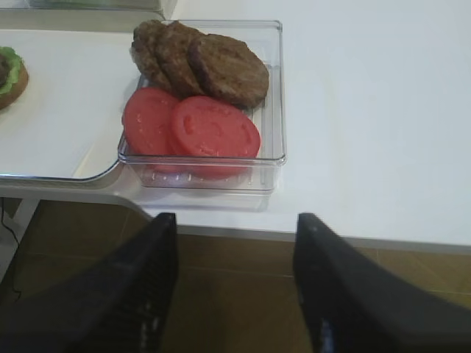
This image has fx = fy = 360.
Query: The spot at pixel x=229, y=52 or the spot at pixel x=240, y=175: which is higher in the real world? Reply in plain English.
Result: Of the spot at pixel x=229, y=52 and the spot at pixel x=240, y=175, the spot at pixel x=229, y=52 is higher.
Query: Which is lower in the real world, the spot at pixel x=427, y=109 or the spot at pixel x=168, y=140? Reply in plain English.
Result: The one that's lower is the spot at pixel x=427, y=109.
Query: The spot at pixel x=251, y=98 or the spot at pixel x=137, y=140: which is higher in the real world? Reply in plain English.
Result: The one that's higher is the spot at pixel x=137, y=140.
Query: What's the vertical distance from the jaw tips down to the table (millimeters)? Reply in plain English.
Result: The fingertips are 154 millimeters off the table.
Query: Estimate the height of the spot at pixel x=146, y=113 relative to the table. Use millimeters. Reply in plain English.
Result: Relative to the table, the height of the spot at pixel x=146, y=113 is 48 millimeters.
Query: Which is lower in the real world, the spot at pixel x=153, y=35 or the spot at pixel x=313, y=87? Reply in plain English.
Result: The one that's lower is the spot at pixel x=313, y=87.
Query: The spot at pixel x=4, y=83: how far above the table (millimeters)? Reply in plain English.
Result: Relative to the table, the height of the spot at pixel x=4, y=83 is 24 millimeters.
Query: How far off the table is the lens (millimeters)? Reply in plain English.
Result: The lens's height over the table is 268 millimeters.
